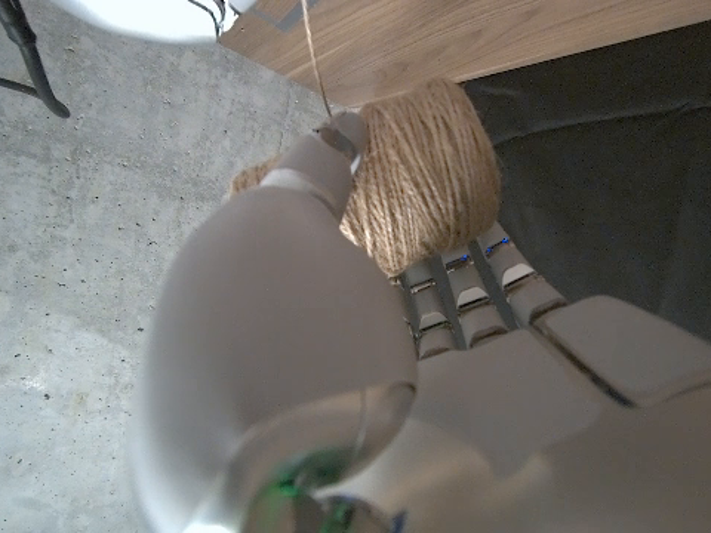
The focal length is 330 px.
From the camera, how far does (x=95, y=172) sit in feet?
2.295

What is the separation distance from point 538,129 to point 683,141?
6.49 inches

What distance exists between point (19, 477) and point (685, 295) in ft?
3.749

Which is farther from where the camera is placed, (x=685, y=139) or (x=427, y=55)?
(x=427, y=55)

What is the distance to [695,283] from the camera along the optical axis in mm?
258

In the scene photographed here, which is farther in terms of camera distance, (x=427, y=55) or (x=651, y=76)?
(x=427, y=55)

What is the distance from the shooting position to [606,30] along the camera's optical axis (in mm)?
338

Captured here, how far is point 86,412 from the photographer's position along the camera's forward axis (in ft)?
2.543

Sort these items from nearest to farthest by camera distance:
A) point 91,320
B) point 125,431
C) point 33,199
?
point 33,199, point 91,320, point 125,431

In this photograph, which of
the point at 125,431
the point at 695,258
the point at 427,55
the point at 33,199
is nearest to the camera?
the point at 695,258

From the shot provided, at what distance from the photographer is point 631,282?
0.988ft

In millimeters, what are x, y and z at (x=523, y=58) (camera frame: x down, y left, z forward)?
(-261, -231, 433)

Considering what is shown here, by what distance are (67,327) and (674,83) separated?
102.4cm

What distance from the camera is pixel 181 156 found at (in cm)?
76.0

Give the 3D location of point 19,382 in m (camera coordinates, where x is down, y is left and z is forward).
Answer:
(0.209, 0.643, 0.712)

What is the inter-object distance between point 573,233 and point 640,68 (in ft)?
0.551

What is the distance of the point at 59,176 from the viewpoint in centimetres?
67.6

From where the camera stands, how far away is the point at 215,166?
31.27 inches

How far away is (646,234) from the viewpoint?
0.970 feet

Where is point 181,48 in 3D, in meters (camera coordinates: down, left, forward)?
(-0.407, 0.347, 0.724)

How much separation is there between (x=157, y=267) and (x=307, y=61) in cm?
51.7

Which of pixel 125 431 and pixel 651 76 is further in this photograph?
pixel 125 431

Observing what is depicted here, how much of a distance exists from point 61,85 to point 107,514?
2.815 feet
